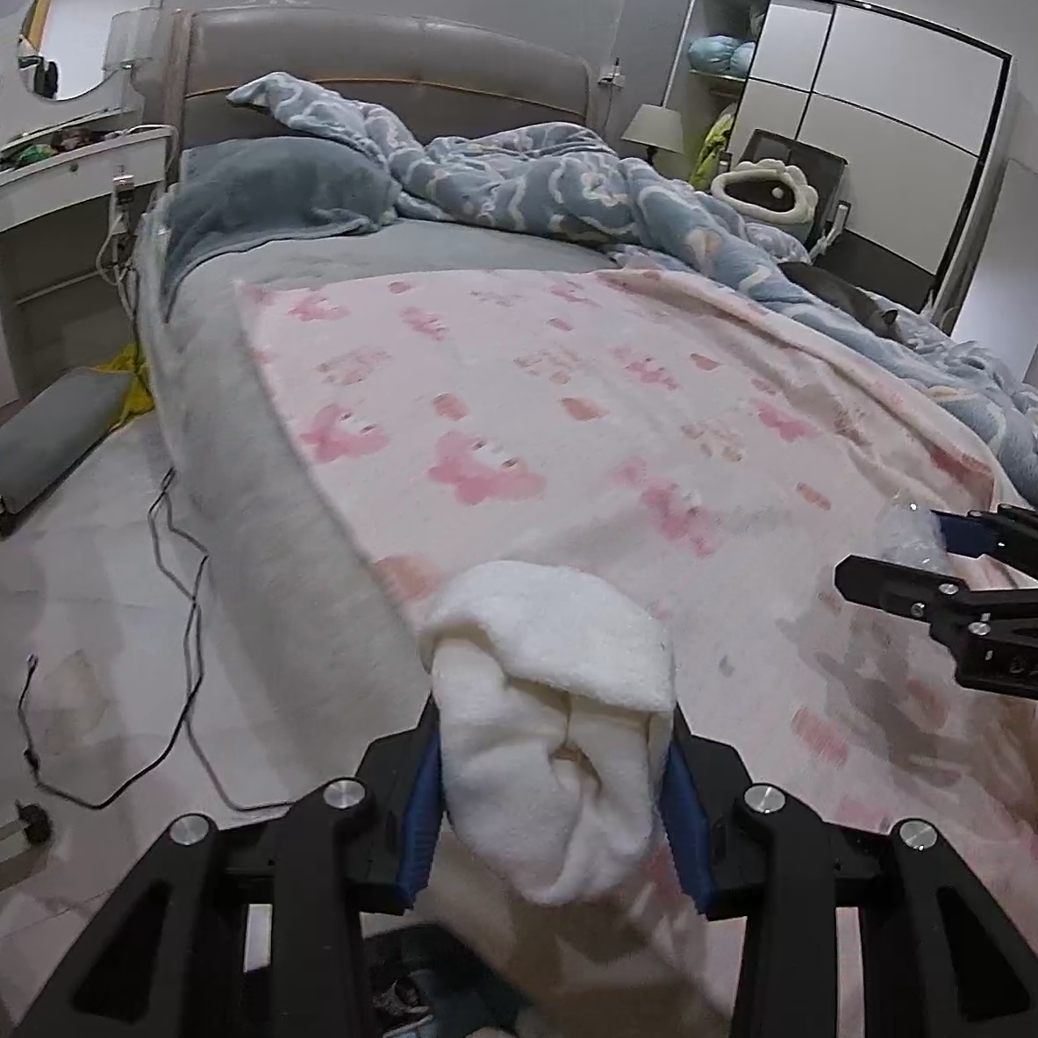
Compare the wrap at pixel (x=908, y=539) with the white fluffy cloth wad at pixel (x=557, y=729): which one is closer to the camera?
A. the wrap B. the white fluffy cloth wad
B
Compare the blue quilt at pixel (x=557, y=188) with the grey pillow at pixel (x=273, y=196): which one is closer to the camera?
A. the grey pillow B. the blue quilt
A
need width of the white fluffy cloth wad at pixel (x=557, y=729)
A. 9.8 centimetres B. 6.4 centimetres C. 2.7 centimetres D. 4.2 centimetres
D
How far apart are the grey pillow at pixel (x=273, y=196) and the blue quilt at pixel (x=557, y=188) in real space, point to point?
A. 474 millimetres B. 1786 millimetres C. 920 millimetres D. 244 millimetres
A
